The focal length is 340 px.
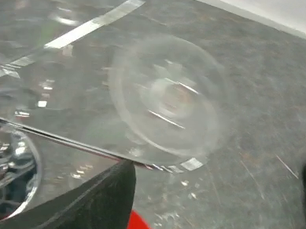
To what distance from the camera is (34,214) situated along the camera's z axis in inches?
3.89

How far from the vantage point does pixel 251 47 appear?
0.682m

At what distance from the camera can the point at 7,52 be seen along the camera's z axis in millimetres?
502

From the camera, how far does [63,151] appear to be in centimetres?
49.2

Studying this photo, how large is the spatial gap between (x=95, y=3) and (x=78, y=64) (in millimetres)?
110

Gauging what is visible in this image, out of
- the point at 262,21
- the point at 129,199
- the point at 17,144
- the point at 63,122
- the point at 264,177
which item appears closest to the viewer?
the point at 129,199

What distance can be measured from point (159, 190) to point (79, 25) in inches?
10.93

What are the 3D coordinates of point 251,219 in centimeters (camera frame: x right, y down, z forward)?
(17.3, 18.6, 57.3)

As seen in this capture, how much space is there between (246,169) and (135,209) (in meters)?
0.216

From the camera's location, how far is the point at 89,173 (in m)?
0.497

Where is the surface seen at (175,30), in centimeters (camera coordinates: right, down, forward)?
(4.3, -14.9, 61.7)

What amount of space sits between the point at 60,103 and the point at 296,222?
465mm

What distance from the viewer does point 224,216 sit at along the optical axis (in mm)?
554

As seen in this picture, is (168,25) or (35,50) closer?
(35,50)

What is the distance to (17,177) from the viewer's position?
0.448 metres

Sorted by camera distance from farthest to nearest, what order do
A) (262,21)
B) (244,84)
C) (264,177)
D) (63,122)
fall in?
1. (262,21)
2. (244,84)
3. (264,177)
4. (63,122)

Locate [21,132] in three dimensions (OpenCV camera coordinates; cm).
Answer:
(-15.8, 2.4, 46.6)

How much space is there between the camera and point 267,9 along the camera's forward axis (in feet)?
2.308

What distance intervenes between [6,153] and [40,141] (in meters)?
0.046

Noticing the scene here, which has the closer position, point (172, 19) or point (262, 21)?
point (172, 19)

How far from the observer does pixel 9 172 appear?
44.5 centimetres

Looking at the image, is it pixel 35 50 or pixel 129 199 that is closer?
pixel 129 199

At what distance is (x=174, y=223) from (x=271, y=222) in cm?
19.3
